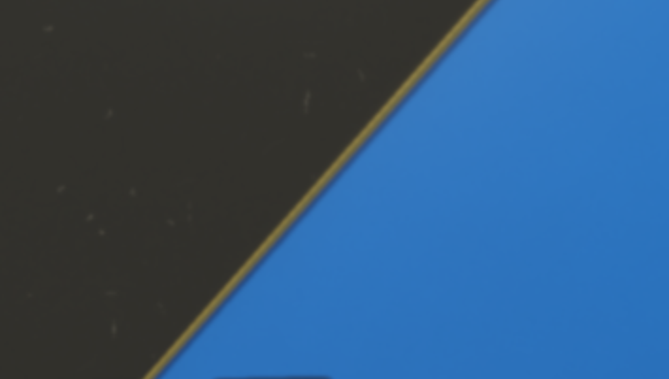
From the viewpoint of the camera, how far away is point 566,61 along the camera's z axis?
0.618ft

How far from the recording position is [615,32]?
0.612ft

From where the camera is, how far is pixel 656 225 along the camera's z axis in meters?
0.204

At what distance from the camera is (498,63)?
188mm
